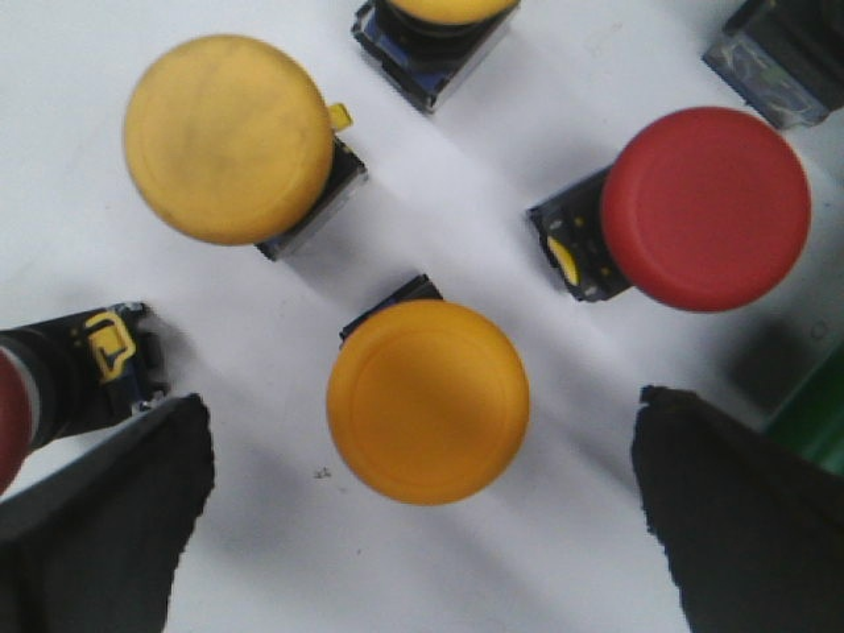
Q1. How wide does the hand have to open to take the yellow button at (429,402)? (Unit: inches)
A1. 1.5 inches

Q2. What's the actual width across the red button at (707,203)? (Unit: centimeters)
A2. 3.8 centimeters

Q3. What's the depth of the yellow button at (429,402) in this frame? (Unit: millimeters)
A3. 120 millimeters

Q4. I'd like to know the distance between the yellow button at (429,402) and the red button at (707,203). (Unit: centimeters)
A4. 6.3 centimeters

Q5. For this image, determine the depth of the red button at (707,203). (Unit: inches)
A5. 4.8 inches

